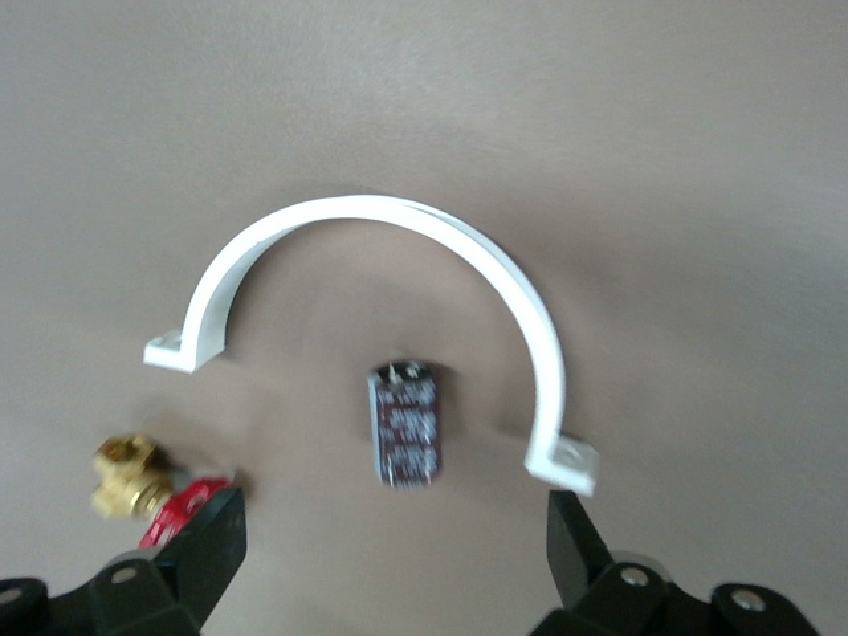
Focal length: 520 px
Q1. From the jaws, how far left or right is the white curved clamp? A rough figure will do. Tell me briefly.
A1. 6 centimetres to the right, more or less.

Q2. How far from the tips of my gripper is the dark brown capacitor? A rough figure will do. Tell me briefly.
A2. I'd put it at 5 centimetres.

